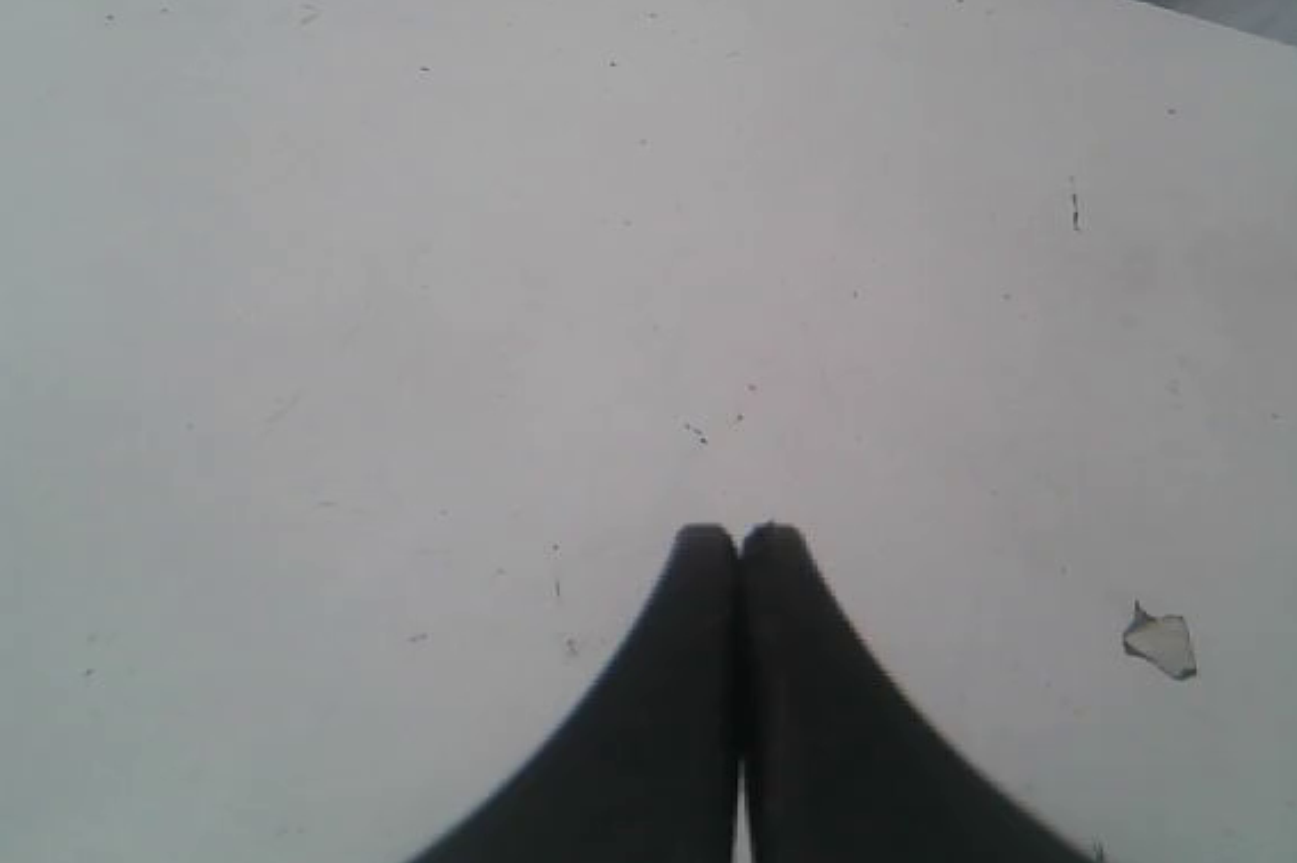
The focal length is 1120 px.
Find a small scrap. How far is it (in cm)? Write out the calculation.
Location: (1161, 642)
Edges: (1128, 627), (1193, 654)
Size in the image = sqrt((1193 - 1128)^2 + (654 - 627)^2) = 70 px
Actual size ≈ 1.8 cm
Distance = focal length * actual size / size in the image = 1120 * 1.8 / 70 = 28.8 cm
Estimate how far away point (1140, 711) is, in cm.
28.3
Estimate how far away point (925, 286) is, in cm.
39.9
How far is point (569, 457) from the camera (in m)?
0.30
